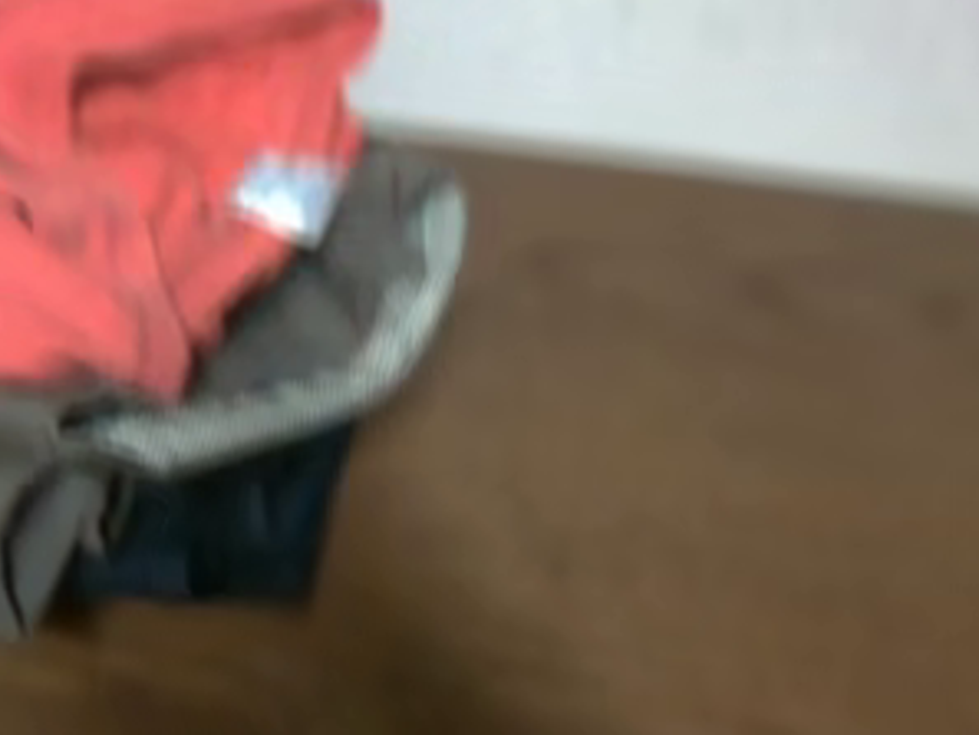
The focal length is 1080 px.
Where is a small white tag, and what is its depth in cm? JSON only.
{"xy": [291, 186], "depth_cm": 36.8}
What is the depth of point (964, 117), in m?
0.57
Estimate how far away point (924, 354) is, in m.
0.52
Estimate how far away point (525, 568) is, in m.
0.41
